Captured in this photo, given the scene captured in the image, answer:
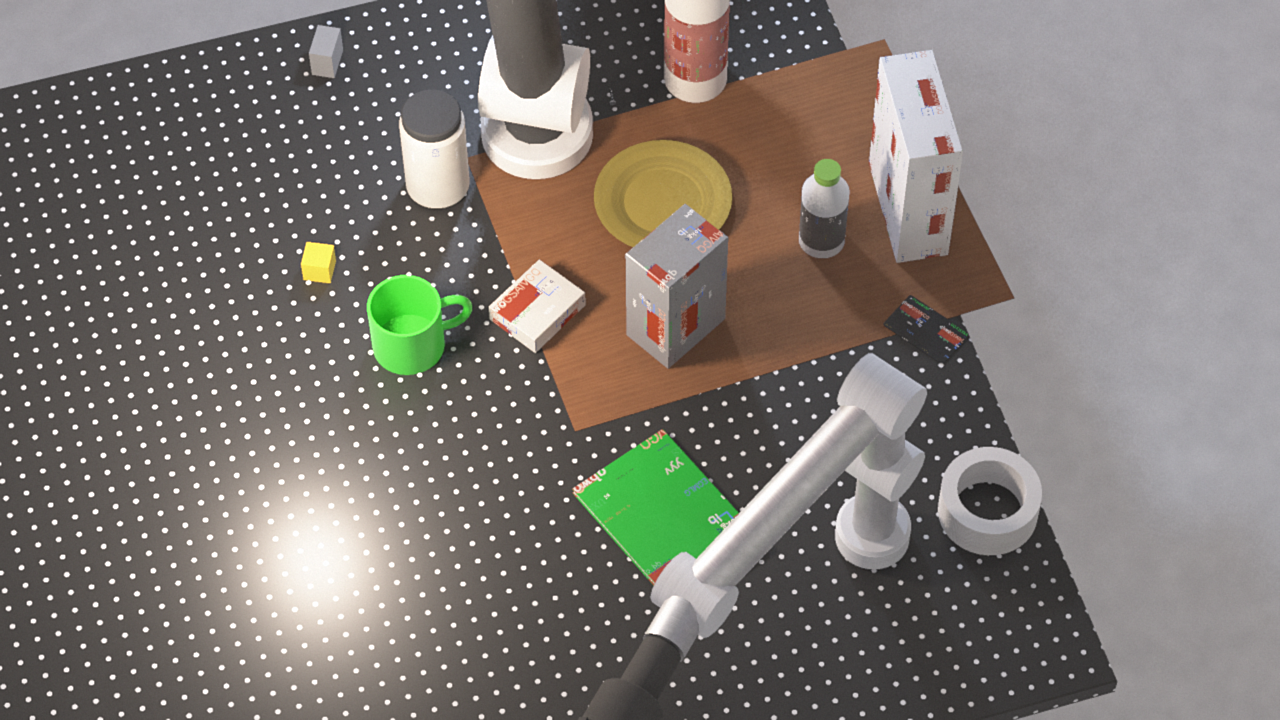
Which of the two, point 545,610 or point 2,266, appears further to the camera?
point 2,266

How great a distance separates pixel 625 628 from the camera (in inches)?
131.98

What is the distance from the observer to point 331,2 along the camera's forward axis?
483.8 centimetres

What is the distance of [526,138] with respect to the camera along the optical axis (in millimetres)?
3649

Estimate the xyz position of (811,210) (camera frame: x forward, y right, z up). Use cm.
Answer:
(353.9, 19.6, 17.1)

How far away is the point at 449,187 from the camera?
361.5 cm

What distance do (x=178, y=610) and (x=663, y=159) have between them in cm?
79.9

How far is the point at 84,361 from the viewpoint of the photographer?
11.606ft

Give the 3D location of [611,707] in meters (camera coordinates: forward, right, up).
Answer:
(3.083, -0.028, -0.347)

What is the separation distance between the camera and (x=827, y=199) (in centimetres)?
352.2

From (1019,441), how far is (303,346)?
4.170ft

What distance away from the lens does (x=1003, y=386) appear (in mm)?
4457

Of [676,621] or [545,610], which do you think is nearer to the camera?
[676,621]

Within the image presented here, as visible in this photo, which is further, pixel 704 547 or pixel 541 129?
pixel 541 129

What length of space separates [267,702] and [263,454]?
0.309 m

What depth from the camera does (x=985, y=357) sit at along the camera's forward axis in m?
4.483

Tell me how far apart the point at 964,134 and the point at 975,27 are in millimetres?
209
